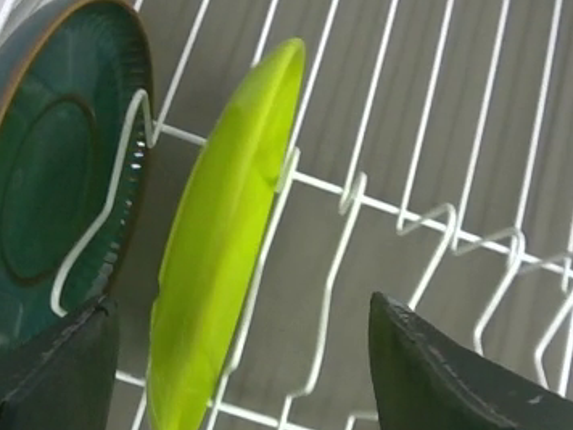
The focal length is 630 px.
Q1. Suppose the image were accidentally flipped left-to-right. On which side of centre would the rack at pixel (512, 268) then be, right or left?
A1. left

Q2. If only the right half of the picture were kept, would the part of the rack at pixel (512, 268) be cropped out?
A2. no

